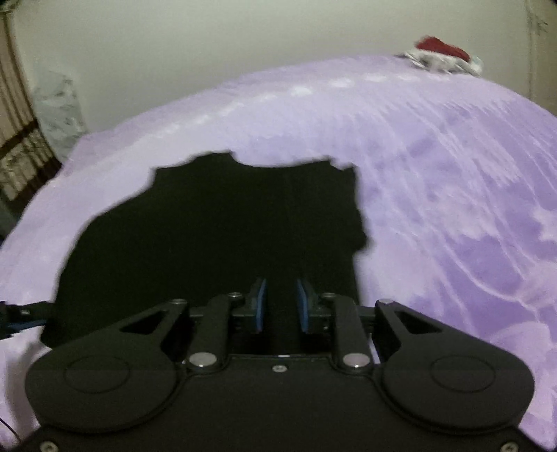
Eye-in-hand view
> Estimate depth: point column 187, row 91. No need to be exact. Don't use digits.
One hundred thirty centimetres.
> Please tell me the depth of point column 227, row 208 as seen from the camera. No need to be exact. Don't use digits.
Twenty-nine centimetres.
> Depth reading at point column 281, row 286? No need to be exact. Don't use digits.
Eighteen centimetres.
> What distance separates point column 398, row 70 from point column 320, row 284? No need to be exact. Don't use digits.
Seventy centimetres.
> Check whether the distance from the camera to point column 267, row 123 exceeds 100 centimetres.
No.
> Along the viewing direction, how far away is point column 398, row 70? No need to be exact. Don't use digits.
Fifty-nine centimetres.
> Find the distance between point column 456, row 190 and the camera. No need to be exact. Don't use digits.
Twenty-three centimetres.
> What's the as-the-crow-flies distance from point column 187, row 91 to point column 281, row 286? No need to be exact. Don't use digits.
One hundred fifty-one centimetres.
